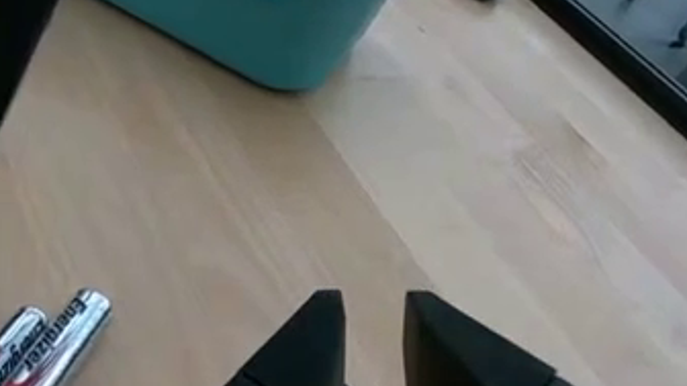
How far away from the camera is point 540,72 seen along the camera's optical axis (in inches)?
18.36

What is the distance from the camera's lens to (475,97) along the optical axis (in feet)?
1.32

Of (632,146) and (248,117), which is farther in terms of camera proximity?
(632,146)

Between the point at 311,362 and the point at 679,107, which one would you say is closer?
the point at 311,362

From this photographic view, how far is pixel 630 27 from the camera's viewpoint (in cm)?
349.2

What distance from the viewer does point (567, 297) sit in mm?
297

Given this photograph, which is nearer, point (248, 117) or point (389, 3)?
point (248, 117)

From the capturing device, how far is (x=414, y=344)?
0.10 m

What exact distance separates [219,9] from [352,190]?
0.327 feet

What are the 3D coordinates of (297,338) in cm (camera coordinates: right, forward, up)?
(-0.6, 8.4, -1.9)

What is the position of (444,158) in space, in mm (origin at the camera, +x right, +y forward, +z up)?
(51, 340, 18)

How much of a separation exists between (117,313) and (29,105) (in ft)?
0.33

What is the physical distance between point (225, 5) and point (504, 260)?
0.17 meters

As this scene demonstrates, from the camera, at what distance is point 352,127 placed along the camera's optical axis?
0.33m

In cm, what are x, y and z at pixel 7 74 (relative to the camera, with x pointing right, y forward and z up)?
(-6.9, 13.1, 2.4)

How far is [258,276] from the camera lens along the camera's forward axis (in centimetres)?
23.6

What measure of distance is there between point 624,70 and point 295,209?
355mm

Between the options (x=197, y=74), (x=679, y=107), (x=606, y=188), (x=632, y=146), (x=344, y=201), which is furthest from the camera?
(x=679, y=107)

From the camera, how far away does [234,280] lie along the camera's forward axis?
23.0 centimetres

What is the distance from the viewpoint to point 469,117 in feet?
1.25

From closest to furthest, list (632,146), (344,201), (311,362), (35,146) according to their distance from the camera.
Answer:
(311,362) → (35,146) → (344,201) → (632,146)

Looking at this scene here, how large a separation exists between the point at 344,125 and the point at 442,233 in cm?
7.4

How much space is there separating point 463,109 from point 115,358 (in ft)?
0.83
